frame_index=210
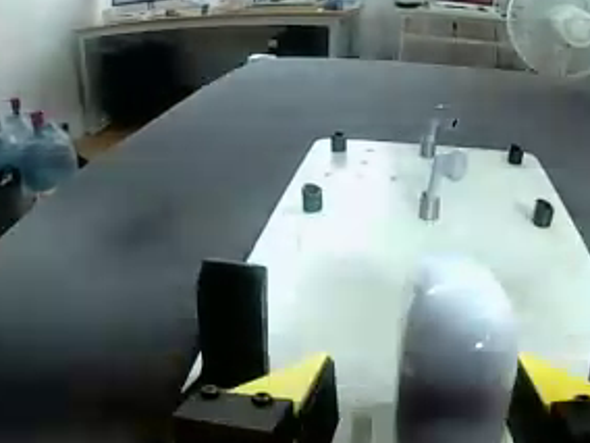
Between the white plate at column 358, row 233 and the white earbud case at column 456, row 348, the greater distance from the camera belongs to the white plate.
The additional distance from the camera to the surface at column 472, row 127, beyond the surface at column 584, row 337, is 9 inches.
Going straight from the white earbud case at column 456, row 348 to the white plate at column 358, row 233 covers 5 inches.
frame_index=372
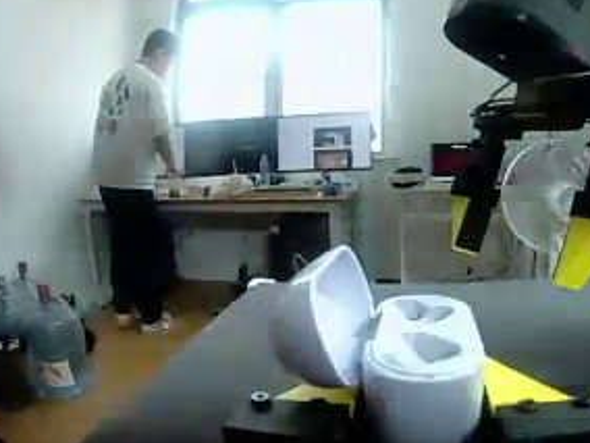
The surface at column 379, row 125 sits 110 inches from the camera.
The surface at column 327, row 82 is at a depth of 114 inches.
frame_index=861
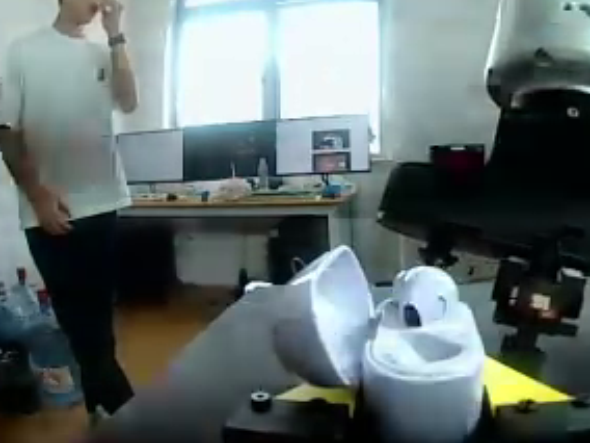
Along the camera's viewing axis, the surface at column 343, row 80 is 112 inches out.
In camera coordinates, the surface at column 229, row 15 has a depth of 119 inches.
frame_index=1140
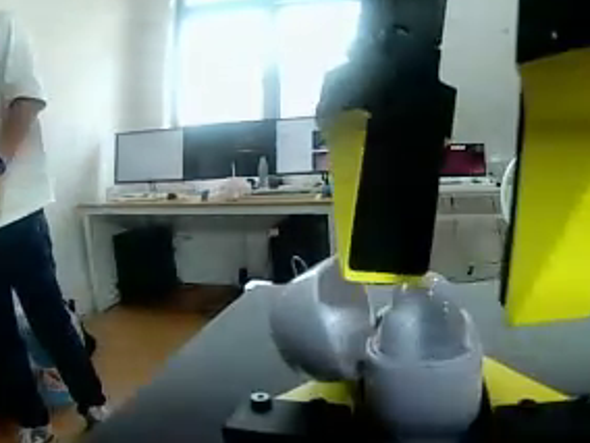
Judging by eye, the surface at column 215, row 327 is 21 inches from the camera.
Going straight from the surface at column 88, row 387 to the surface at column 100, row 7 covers 98 inches.
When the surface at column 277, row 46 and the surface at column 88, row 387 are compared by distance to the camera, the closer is the surface at column 88, row 387.
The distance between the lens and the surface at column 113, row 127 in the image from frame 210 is 111 inches.
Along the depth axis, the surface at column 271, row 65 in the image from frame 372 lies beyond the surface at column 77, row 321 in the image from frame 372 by 50 inches.
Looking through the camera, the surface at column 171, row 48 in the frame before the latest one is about 124 inches away.
